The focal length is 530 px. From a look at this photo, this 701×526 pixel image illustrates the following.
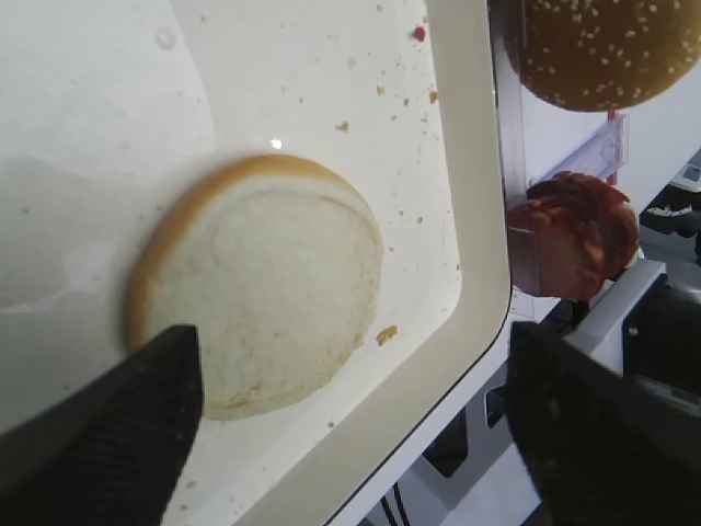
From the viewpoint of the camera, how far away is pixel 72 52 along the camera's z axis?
0.14 meters

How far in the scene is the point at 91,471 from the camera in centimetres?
7.3

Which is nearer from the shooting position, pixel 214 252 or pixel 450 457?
pixel 214 252

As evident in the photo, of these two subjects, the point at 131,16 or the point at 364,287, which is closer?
the point at 131,16

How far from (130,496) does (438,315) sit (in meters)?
0.21

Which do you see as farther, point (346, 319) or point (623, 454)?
point (346, 319)

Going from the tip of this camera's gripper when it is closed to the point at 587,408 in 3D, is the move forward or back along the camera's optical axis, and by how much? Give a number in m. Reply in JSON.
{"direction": "back", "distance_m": 0.036}

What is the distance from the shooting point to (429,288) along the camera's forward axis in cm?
26.8

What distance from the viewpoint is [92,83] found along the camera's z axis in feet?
0.46

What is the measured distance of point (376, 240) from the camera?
0.23m

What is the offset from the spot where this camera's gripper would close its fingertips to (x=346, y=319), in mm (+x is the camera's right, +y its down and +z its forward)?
(-3, 6, 102)

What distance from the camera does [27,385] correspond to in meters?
0.14

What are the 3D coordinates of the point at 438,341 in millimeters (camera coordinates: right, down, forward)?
(45, 53, 276)

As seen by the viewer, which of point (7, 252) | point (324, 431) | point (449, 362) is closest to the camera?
point (7, 252)

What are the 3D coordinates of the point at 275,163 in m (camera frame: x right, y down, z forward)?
(-0.025, -0.024, 0.177)

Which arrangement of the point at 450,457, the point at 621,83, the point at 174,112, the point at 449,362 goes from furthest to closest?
the point at 450,457, the point at 449,362, the point at 621,83, the point at 174,112

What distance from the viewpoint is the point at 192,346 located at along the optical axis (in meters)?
0.11

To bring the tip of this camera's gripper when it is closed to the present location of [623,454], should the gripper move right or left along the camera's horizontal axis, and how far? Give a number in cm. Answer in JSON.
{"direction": "right", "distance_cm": 3.6}

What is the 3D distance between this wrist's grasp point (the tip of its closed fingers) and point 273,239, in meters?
0.07

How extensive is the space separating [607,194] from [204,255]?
205 millimetres

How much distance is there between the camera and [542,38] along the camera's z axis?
220 millimetres

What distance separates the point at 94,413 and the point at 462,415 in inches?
17.15

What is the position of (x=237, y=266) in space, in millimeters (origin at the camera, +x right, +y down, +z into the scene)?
(-37, 9, 173)

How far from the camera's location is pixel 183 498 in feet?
0.62

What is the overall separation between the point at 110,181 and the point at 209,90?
40 mm

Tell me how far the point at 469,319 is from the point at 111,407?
22.5 cm

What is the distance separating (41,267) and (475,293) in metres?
0.21
